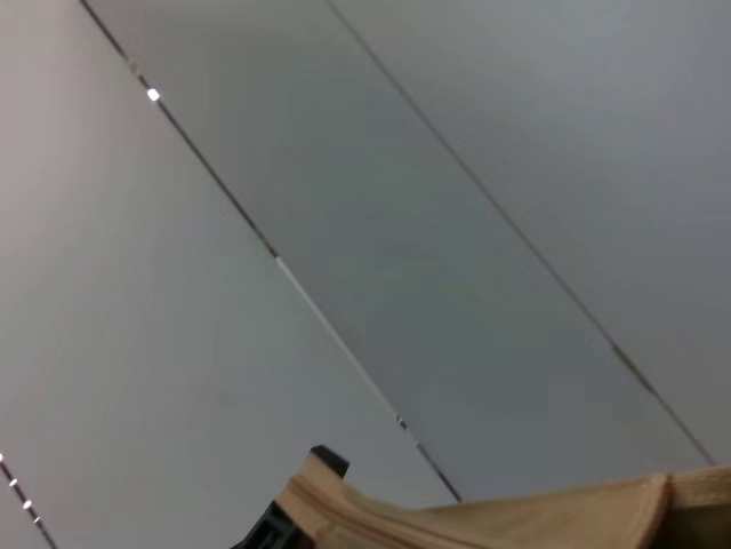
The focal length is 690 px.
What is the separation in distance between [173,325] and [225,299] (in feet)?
0.25

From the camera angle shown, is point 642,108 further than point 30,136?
No

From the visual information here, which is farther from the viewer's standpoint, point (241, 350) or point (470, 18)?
point (241, 350)

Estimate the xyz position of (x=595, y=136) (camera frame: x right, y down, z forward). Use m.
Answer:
(0.222, -0.139, 0.696)

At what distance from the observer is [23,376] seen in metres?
0.80

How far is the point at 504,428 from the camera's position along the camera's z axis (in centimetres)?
82.8

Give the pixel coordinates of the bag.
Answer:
(514,520)

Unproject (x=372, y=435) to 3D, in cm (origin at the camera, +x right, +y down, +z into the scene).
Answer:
(0.0, 20.8, 90.6)

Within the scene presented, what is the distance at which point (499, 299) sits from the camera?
0.78m

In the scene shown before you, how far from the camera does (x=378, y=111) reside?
31.11 inches

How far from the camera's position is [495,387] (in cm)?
81.8

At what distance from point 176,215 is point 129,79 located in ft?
0.71

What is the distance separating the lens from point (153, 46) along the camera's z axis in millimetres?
944

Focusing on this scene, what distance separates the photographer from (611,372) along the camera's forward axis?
0.74 meters

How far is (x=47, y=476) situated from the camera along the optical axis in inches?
30.32

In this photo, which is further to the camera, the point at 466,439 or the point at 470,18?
the point at 466,439

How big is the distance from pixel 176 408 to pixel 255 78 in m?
0.42

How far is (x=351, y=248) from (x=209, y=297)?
19.9cm
